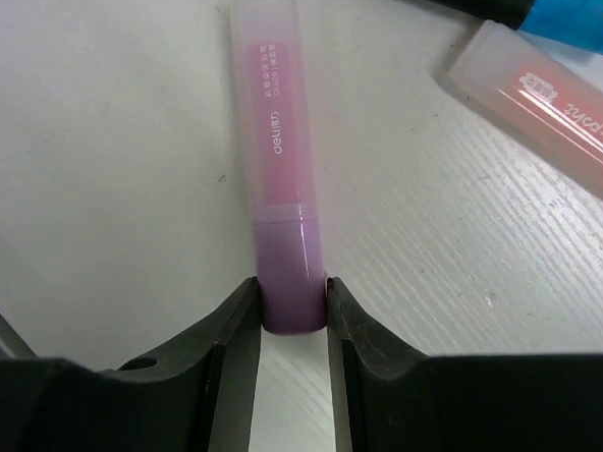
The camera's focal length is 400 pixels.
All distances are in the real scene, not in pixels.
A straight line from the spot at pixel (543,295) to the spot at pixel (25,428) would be 16.4 cm long.
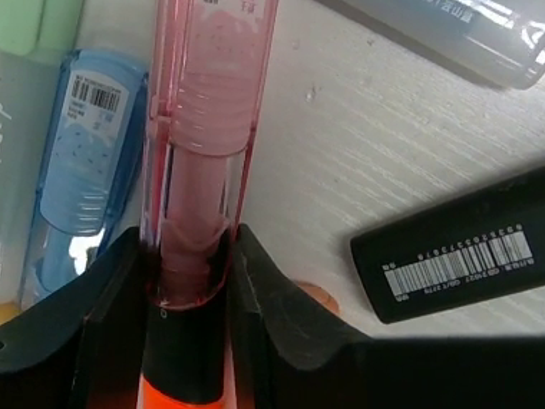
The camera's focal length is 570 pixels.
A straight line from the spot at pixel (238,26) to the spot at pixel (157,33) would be 1.8 cm long.
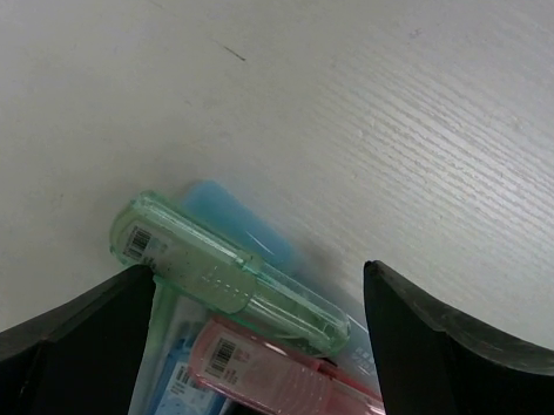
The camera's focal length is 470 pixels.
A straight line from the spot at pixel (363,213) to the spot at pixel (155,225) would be 7.8 cm long.
